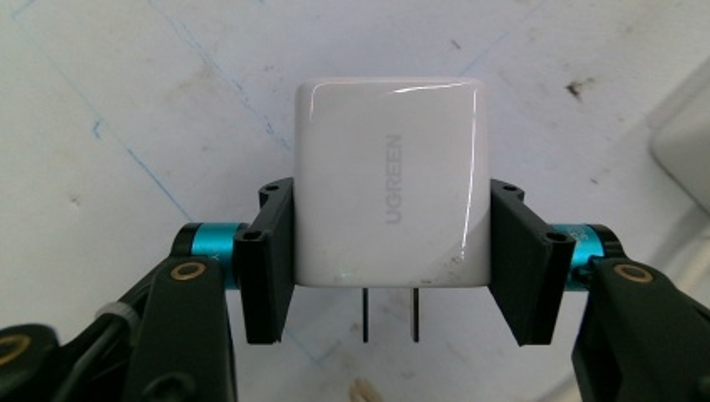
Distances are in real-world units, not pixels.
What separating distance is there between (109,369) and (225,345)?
2.4cm

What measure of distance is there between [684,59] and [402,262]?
0.179m

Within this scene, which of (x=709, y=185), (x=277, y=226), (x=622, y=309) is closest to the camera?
(x=622, y=309)

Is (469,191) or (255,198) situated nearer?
(469,191)

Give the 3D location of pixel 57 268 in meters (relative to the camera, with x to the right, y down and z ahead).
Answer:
(-0.128, 0.030, 0.156)

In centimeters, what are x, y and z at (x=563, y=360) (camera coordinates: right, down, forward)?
(8.9, 6.9, 15.3)

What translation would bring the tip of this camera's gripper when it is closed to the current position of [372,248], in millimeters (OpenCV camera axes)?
(-6, 6, -18)

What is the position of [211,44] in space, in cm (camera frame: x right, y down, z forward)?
(-6.6, -7.2, 16.7)

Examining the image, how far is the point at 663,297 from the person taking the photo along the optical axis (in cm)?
6.4

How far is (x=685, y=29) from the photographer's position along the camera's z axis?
170 millimetres

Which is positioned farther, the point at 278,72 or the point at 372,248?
the point at 278,72

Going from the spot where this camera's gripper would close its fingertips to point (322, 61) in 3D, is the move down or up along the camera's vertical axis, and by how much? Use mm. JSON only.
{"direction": "up", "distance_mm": 71}

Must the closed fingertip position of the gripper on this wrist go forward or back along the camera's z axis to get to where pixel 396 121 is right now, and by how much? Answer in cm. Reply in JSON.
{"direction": "back", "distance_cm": 1.8}

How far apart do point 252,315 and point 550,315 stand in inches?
2.57

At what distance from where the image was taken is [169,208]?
6.25 inches

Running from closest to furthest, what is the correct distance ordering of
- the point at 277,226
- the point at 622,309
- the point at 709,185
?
the point at 622,309 < the point at 277,226 < the point at 709,185

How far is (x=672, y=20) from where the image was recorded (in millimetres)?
170

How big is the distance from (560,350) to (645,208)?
2.92 inches

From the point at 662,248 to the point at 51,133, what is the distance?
277 millimetres

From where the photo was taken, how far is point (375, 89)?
0.095 meters

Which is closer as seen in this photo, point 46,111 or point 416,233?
point 416,233

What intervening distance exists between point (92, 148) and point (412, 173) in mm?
149

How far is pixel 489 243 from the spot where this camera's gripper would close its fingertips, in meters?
0.031

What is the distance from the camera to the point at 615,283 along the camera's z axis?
0.067m

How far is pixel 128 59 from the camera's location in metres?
0.166

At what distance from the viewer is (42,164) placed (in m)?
0.161

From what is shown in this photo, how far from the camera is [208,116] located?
0.536 feet
